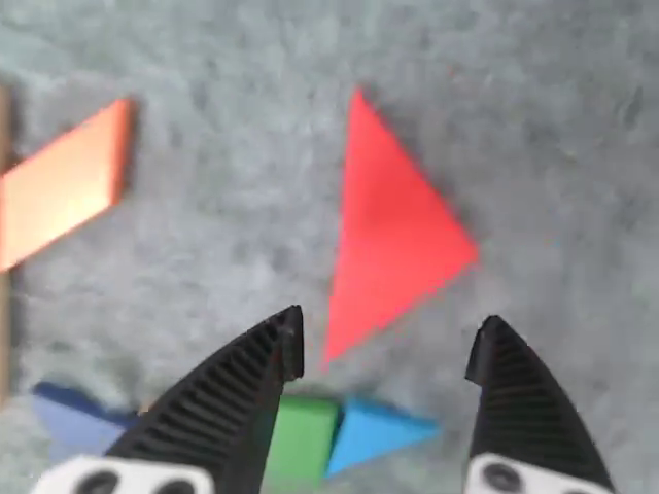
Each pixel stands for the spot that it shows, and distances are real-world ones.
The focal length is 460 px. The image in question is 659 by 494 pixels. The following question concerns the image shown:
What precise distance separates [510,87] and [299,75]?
0.067 metres

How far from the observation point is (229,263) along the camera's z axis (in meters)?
0.168

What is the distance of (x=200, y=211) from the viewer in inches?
6.38

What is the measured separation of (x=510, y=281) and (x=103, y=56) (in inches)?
6.12

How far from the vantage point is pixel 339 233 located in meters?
0.164

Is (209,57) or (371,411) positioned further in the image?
(371,411)

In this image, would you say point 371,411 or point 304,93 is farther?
point 371,411

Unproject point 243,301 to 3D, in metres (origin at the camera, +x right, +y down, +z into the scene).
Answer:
(-0.036, 0.020, 0.173)

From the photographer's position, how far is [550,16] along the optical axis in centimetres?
14.1

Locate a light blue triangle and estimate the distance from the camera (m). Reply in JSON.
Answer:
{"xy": [376, 430], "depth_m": 0.178}

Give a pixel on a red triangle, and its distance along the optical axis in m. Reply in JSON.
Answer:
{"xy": [397, 236], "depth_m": 0.160}

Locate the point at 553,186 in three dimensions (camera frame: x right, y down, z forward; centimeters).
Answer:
(7.2, -2.0, 15.7)

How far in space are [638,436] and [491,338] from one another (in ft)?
0.426

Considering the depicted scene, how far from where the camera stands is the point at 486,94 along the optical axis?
14.9 centimetres

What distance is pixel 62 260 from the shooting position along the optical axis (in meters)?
0.168

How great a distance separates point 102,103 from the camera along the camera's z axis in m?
0.151

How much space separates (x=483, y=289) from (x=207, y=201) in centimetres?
10.3

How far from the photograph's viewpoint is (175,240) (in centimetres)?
16.6
